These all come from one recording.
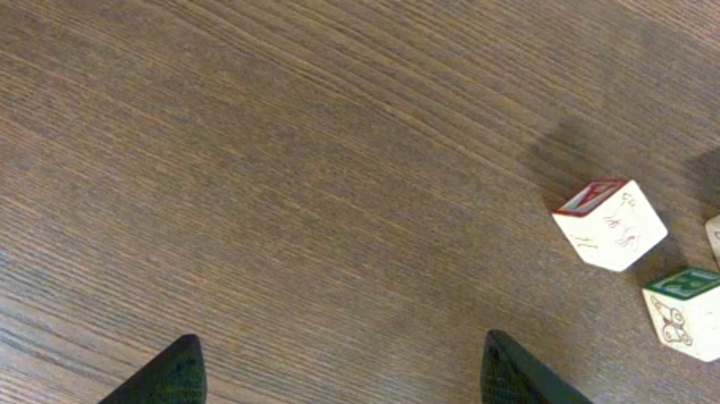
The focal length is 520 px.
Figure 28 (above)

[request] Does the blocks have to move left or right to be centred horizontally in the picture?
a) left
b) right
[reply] a
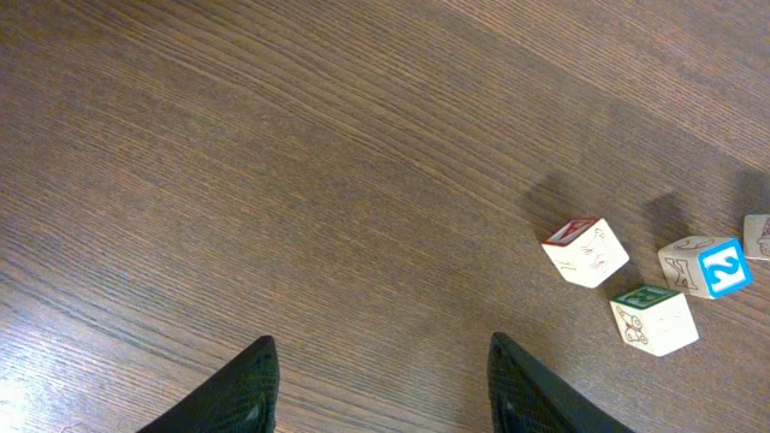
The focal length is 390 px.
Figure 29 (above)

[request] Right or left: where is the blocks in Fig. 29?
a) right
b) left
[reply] a
